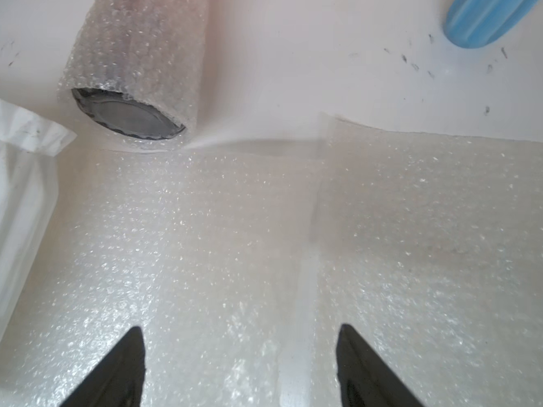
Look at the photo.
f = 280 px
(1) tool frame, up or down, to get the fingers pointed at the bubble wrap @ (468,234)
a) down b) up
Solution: a) down
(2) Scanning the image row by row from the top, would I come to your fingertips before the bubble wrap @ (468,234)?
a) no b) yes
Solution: a) no
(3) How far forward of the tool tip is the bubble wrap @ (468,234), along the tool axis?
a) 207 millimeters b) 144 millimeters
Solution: b) 144 millimeters
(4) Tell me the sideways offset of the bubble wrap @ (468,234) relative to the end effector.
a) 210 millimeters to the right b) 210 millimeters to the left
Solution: a) 210 millimeters to the right
